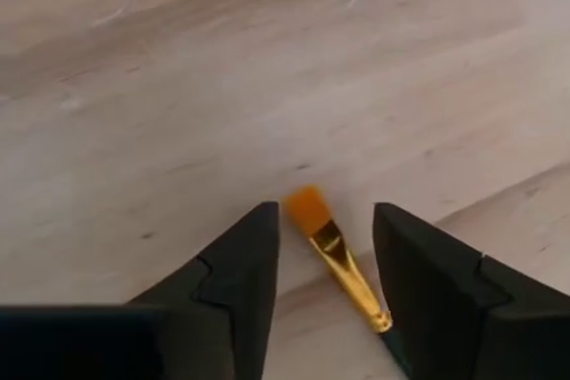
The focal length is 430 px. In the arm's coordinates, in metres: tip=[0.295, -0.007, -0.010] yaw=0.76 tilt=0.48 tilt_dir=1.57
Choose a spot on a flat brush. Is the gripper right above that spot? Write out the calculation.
Flat brush: pixel (336, 255)
Spot straight below the gripper: (327, 224)
Gap right in the image ≈ 0.002 m
Gap up in the image ≈ -0.008 m
Image right, in the arm's axes = (cos(yaw), sin(yaw)) = (cos(0.76), sin(0.76)) = (0.725, 0.689)
Image up, in the arm's axes = (-sin(yaw), cos(yaw)) = (-0.689, 0.725)
Move = gap right · image right + gap up · image up = 0.002 · (0.725, 0.689) + (-0.008) · (-0.689, 0.725) = (0.007, -0.004) m
Goal = tip + move = (0.295, -0.007) + (0.007, -0.004) = (0.302, -0.011) m
Length of the move = √(0.007² + (-0.004)²) = 0.008 m
Lined up (within 0.02 m)? 0.008 < 0.02, so yes
